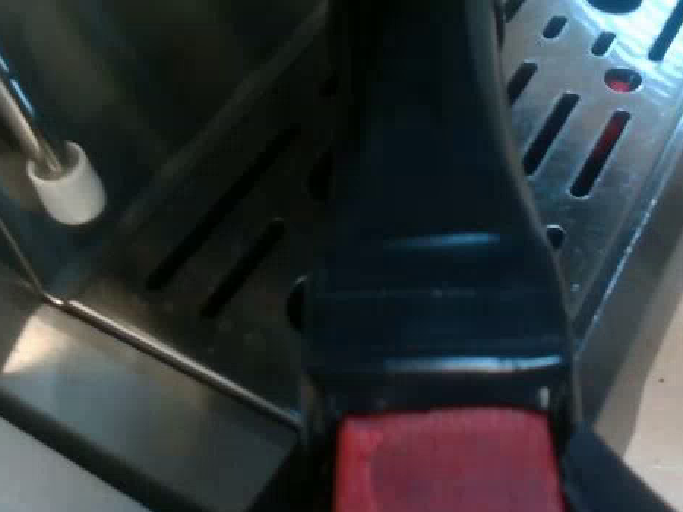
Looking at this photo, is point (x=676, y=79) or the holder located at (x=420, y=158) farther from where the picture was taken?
I'd go with point (x=676, y=79).
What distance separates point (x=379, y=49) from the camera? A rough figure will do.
Roughly 0.12m from the viewpoint.
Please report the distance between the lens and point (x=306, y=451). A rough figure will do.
That's 0.10m.
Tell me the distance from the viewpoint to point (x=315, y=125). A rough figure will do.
Point (x=315, y=125) sits about 0.25m away.
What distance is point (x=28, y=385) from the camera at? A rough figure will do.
Maybe 0.21m.
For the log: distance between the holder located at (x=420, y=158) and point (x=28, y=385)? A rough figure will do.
approx 0.14m
